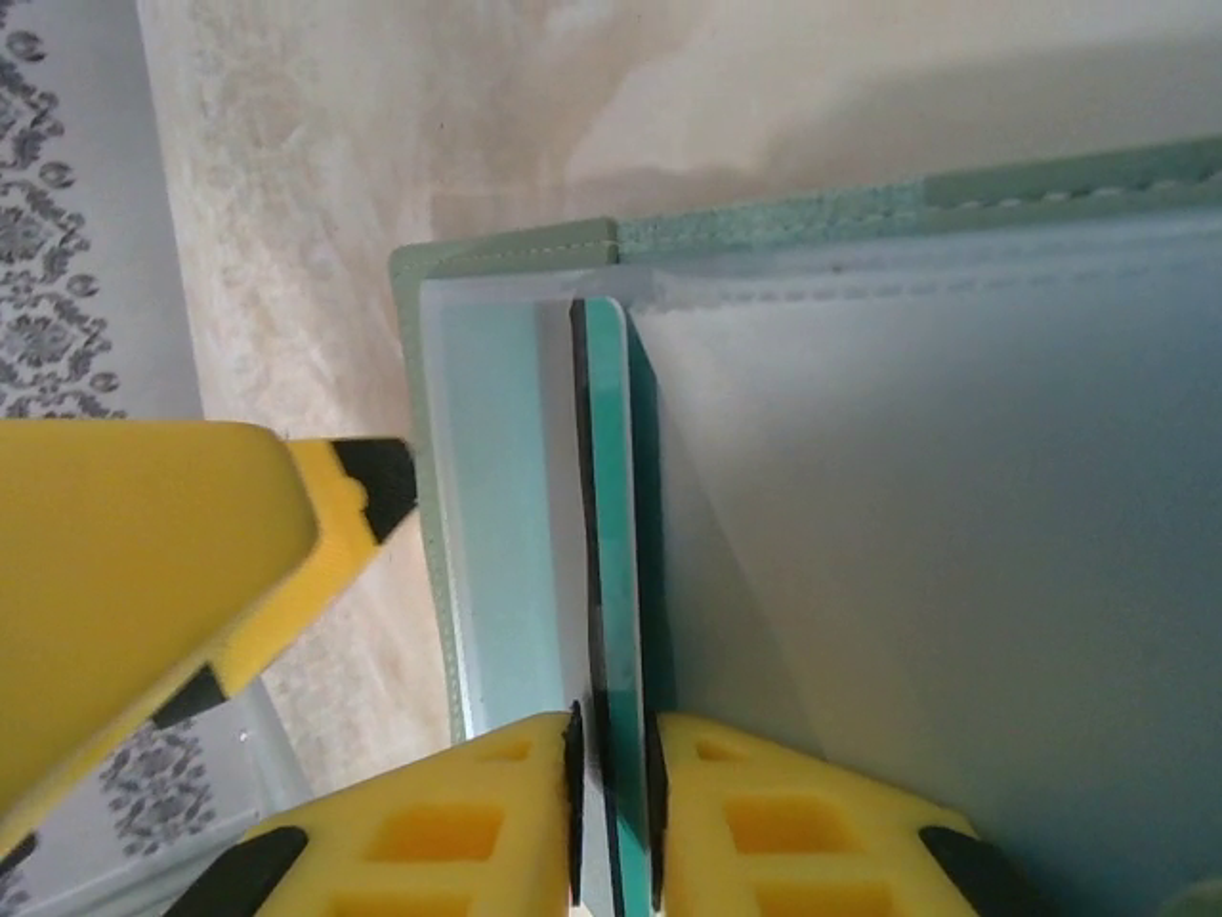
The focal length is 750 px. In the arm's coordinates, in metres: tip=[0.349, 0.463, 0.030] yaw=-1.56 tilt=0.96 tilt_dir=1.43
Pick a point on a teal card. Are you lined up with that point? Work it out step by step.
Teal card: at (611, 574)
Where the gripper would land, going straight down: (622, 747)
Gap right in the picture ≈ -0.007 m
Gap up in the picture ≈ 0.020 m
Picture right, in the arm's axes = (cos(yaw), sin(yaw)) = (cos(-1.56), sin(-1.56)) = (0.011, -1.000)
Picture up, in the arm's axes = (-sin(yaw), cos(yaw)) = (1.000, 0.011)
Move = gap right × picture right + gap up × picture up = -0.007 × (0.011, -1.000) + 0.020 × (1.000, 0.011) = (0.020, 0.007) m
New position = tip + move = (0.349, 0.463) + (0.020, 0.007) = (0.369, 0.470) m
Length of the move = √(0.020² + 0.007²) = 0.021 m
Lined up (within 0.02 m)? 0.021 ≥ 0.02, so no
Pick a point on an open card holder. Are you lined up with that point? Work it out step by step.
Open card holder: at (860, 220)
Where the gripper would land, going straight down: (622, 747)
Gap right in the picture ≈ 0.018 m
Gap up in the picture ≈ 0.063 m
Picture right, in the arm's axes = (cos(yaw), sin(yaw)) = (cos(-1.56), sin(-1.56)) = (0.011, -1.000)
Picture up, in the arm's axes = (-sin(yaw), cos(yaw)) = (1.000, 0.011)
Move = gap right × picture right + gap up × picture up = 0.018 × (0.011, -1.000) + 0.063 × (1.000, 0.011) = (0.063, -0.017) m
New position = tip + move = (0.349, 0.463) + (0.063, -0.017) = (0.412, 0.446) m
Length of the move = √(0.063² + (-0.017)²) = 0.065 m
Lined up (within 0.02 m)? 0.065 ≥ 0.02, so no
